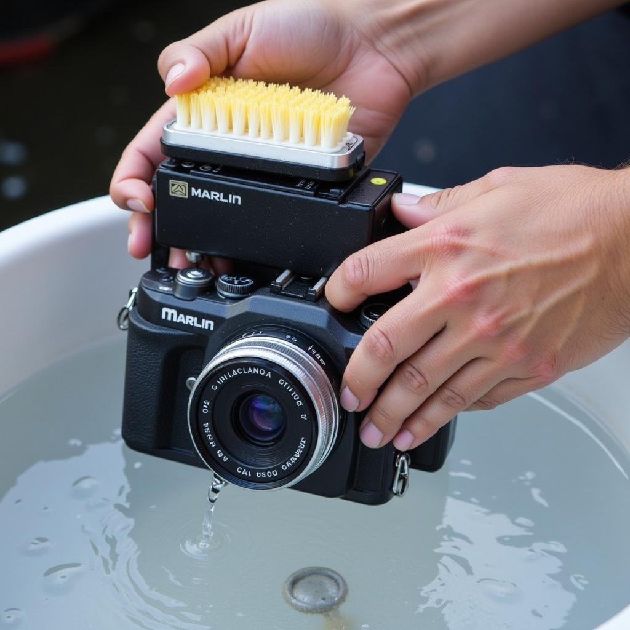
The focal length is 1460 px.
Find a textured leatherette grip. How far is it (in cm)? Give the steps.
Position in the image: (159, 387)
Opposite edges: (156, 453), (160, 326)
Apparent span = √((160 − 156)² + (453 − 326)²) = 127 px
Physical span ≈ 5.9 cm
Depth = focal length × physical span / apparent span = 1460 × 5.9 / 127 = 67.8 cm
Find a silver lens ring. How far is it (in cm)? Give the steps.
Position in the image: (304, 376)
Opposite edges: (228, 344), (336, 435)
Apparent span = √((336 − 228)² + (435 − 344)²) = 141 px
Physical span ≈ 5.9 cm
Depth = focal length × physical span / apparent span = 1460 × 5.9 / 141 = 61.1 cm
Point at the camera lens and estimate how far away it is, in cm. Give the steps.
Position in the image: (265, 410)
Opposite edges: (232, 482), (298, 334)
Apparent span = √((298 − 232)² + (482 − 334)²) = 162 px
Physical span ≈ 6.9 cm
Depth = focal length × physical span / apparent span = 1460 × 6.9 / 162 = 62.2 cm
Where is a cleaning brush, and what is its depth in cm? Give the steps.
Position in the image: (266, 128)
Opposite edges: (169, 122), (362, 141)
Apparent span = √((362 − 169)² + (141 − 122)²) = 194 px
Physical span ≈ 8.4 cm
Depth = focal length × physical span / apparent span = 1460 × 8.4 / 194 = 63.2 cm
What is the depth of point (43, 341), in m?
0.757
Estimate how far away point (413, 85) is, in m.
0.803
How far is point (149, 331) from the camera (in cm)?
66.4
